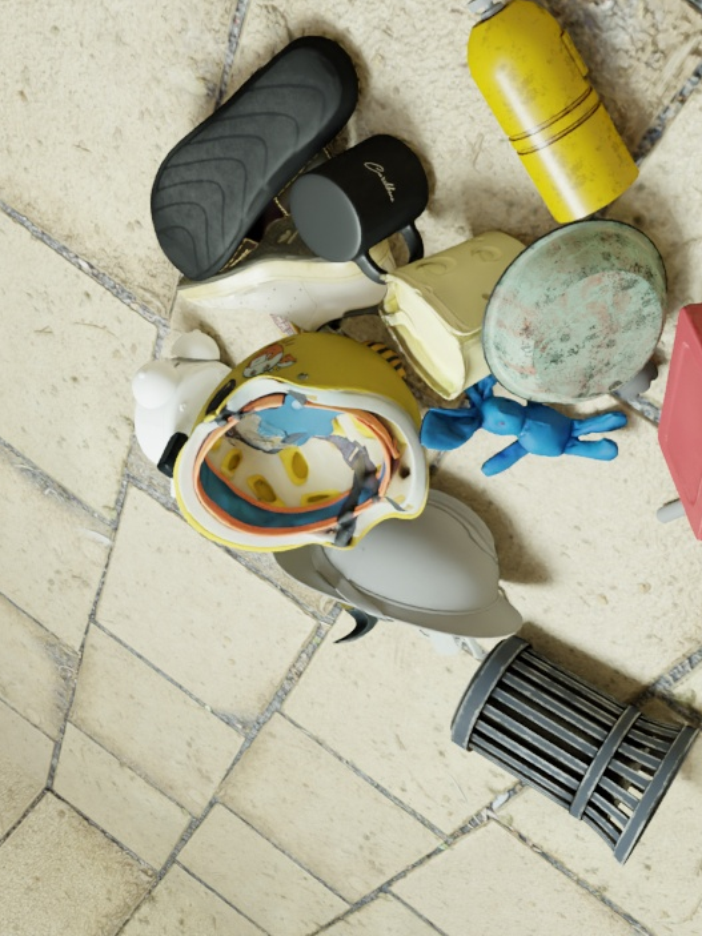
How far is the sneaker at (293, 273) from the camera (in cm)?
114.0
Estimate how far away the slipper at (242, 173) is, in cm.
105.3
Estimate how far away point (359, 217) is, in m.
0.966
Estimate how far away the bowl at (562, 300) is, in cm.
92.8
